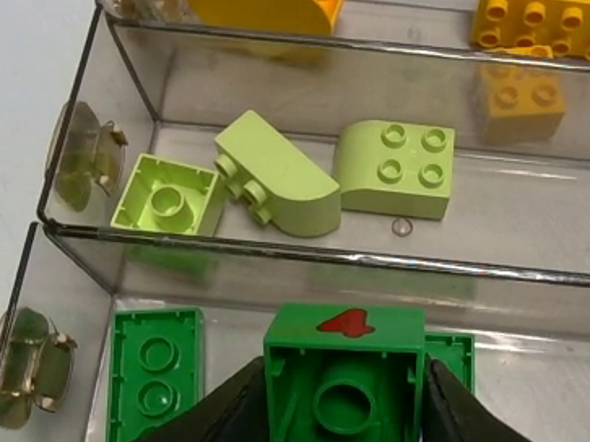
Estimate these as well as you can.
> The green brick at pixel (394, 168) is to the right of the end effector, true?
Yes
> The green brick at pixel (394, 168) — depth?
That's 24.9 cm.
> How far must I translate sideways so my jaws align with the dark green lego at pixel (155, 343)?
Around 7.4 cm to the left.
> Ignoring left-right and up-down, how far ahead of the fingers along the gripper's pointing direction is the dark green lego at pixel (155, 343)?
That'd be 5.4 cm.
